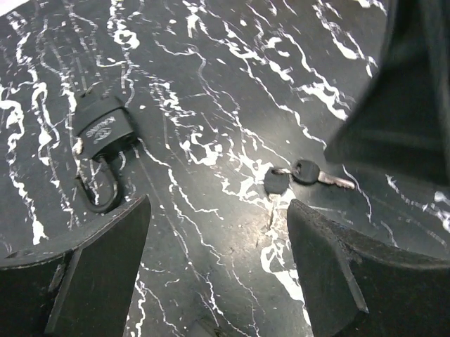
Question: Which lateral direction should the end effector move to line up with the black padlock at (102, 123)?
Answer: left

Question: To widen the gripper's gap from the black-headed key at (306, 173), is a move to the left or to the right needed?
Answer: left

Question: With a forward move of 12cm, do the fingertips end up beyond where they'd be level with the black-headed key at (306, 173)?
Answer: yes

